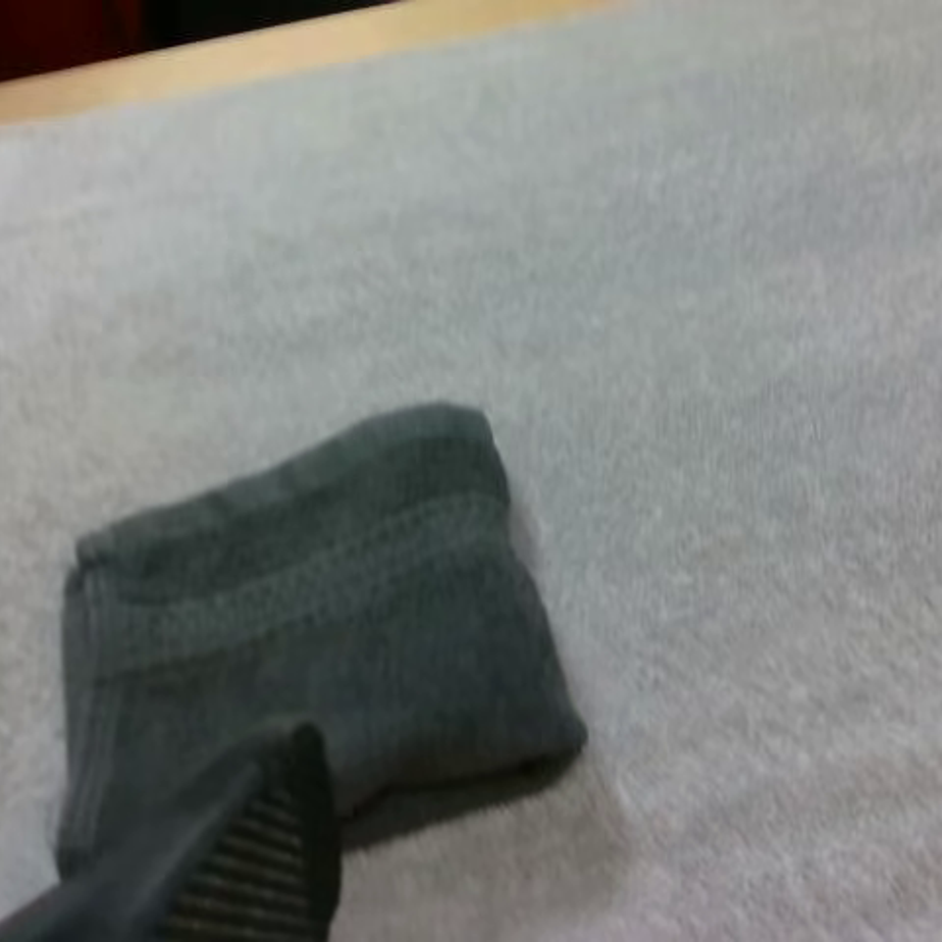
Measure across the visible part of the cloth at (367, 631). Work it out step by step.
Physical size ≈ 14.1 cm
Edges: (69, 725), (530, 581)
Apparent size = sqrt((530 - 69)^2 + (725 - 581)^2) = 483 px
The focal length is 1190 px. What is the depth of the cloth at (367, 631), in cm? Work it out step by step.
Distance = focal length * physical size / apparent size = 1190 * 14.1 / 483 = 34.7 cm
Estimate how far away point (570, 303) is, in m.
0.471
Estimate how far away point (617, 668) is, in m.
0.359
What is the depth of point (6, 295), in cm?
51.0
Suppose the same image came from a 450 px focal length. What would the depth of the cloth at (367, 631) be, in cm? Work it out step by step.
Distance = focal length * physical size / apparent size = 450 * 14.1 / 483 = 13.1 cm
